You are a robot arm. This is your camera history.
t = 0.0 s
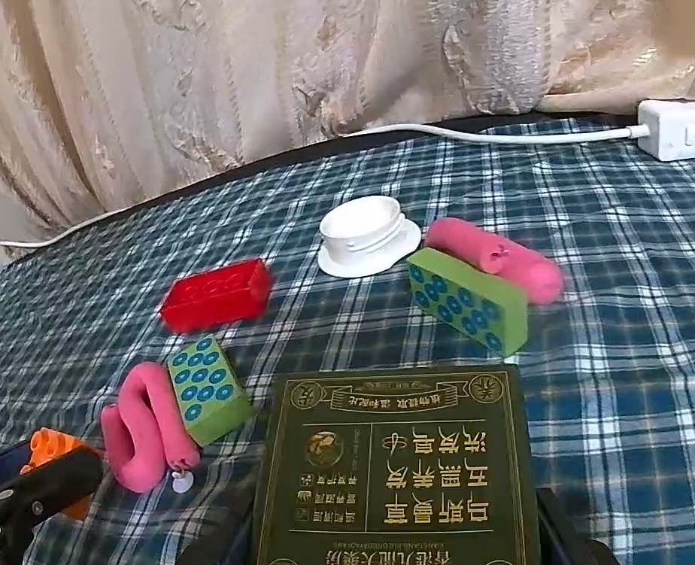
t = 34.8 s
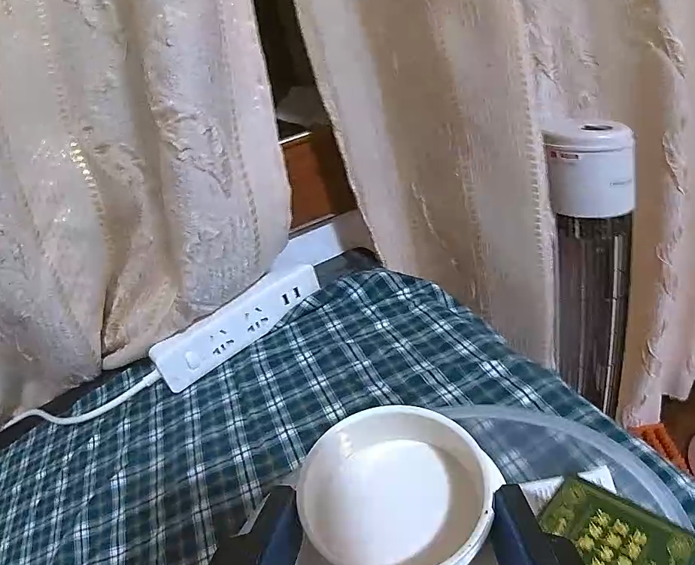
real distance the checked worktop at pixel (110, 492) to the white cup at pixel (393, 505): 314 mm
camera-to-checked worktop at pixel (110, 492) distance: 318 mm
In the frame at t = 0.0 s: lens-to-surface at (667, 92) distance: 282 mm
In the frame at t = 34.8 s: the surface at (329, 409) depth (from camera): 334 mm
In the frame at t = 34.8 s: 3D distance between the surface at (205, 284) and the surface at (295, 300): 110 mm
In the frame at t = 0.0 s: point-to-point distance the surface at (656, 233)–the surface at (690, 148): 138 mm
